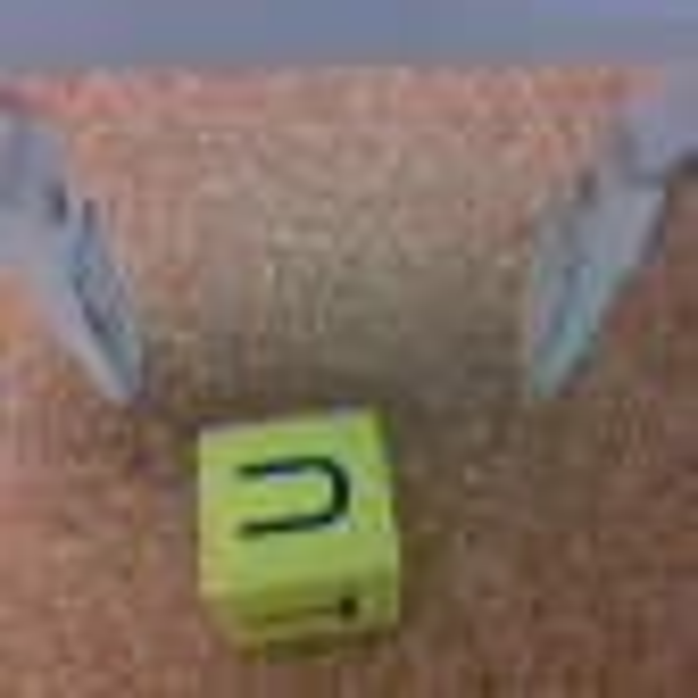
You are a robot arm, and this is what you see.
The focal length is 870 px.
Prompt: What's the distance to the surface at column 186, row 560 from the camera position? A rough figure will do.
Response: about 19 centimetres

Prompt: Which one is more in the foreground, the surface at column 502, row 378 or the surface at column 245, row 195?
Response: the surface at column 502, row 378

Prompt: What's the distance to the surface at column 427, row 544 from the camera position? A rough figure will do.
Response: about 19 centimetres

